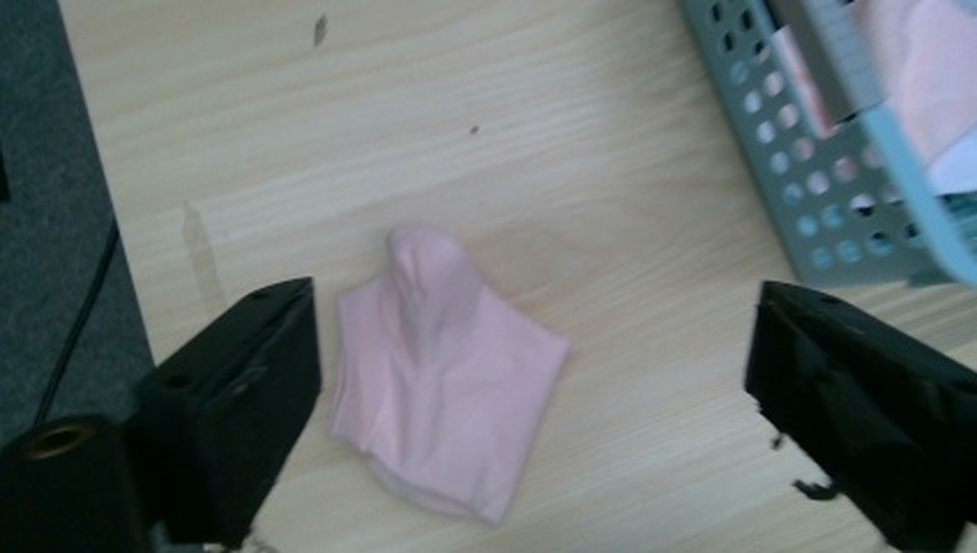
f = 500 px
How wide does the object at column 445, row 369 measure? 9.5 cm
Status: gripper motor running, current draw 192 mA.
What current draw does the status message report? 192 mA
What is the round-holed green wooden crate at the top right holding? It's a blue-grey basket, holding fabric
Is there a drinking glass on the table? No, there is no drinking glass on the table.
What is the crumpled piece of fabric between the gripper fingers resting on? The light wooden table
